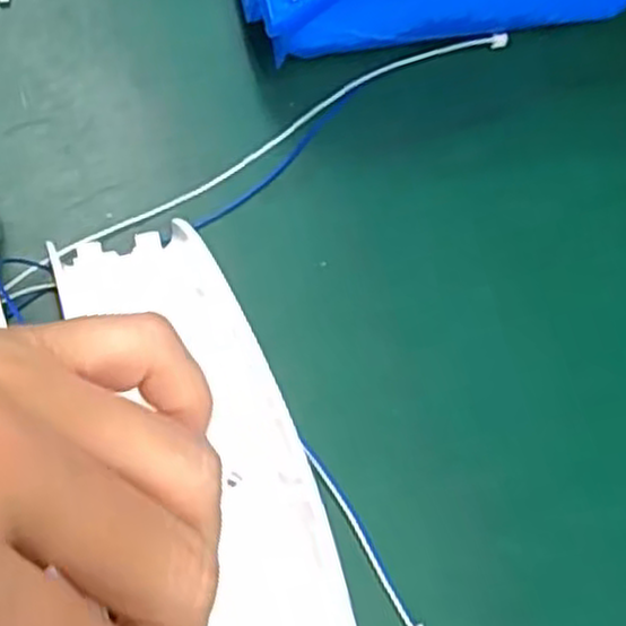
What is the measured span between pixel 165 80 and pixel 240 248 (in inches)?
2.52

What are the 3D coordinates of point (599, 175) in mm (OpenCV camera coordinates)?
(92, -47, 300)

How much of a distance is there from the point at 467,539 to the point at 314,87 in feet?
0.486

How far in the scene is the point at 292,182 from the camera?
0.273 m

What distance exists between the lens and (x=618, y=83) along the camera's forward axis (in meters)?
0.307

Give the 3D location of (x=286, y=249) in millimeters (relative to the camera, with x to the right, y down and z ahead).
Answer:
(-10, -21, 269)

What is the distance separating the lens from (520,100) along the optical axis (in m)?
0.299

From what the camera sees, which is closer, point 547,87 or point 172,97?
point 172,97

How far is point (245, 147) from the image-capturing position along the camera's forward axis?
0.895ft

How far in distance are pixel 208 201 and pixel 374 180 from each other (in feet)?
0.181

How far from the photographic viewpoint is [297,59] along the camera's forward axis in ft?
0.932

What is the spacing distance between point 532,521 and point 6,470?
180mm

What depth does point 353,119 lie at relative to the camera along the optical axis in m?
0.283

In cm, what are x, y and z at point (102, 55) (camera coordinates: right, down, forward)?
(-7.2, -8.8, 27.4)

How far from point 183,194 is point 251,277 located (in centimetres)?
3.4

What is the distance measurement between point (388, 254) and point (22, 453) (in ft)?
0.548

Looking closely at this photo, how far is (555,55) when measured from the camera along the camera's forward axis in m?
0.304

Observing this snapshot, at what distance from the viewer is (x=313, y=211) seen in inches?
10.74

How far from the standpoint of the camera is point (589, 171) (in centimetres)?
29.9
